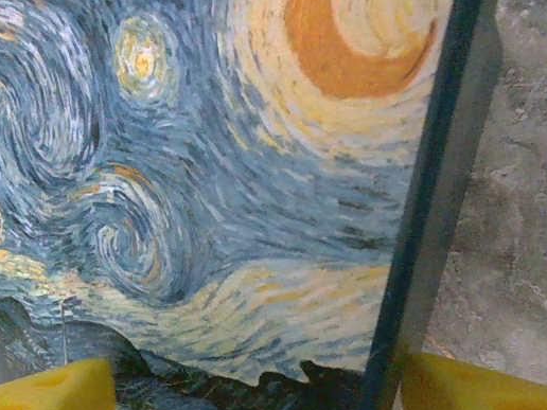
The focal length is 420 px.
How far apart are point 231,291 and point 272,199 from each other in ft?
0.060

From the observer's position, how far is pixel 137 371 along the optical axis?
0.085 metres

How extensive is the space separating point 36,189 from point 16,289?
0.033 m

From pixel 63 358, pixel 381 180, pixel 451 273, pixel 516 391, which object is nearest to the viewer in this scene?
pixel 381 180

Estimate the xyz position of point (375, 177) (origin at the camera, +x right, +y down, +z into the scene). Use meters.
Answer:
(0.013, -0.003, 0.053)

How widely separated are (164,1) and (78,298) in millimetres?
66

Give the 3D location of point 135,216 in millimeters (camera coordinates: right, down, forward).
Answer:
(-26, 2, 77)

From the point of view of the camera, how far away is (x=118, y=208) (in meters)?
0.079

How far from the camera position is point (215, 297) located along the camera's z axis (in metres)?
0.070

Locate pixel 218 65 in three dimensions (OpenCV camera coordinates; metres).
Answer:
(-0.008, -0.021, 0.061)

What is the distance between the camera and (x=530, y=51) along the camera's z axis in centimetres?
10.6

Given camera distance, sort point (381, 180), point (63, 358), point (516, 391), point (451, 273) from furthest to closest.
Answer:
point (451, 273) > point (63, 358) > point (516, 391) > point (381, 180)

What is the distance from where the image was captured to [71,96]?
81 mm

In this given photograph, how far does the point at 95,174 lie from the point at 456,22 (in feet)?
0.218

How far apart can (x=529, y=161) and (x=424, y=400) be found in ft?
0.220

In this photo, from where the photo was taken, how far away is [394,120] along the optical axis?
50 millimetres

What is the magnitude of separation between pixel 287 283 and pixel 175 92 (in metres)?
0.035

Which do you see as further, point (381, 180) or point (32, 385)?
point (32, 385)

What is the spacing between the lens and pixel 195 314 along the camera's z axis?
0.073 m

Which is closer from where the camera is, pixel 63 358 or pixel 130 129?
pixel 130 129

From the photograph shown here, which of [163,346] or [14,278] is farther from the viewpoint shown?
[14,278]

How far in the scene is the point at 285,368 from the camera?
0.065 m

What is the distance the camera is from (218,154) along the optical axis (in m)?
0.064
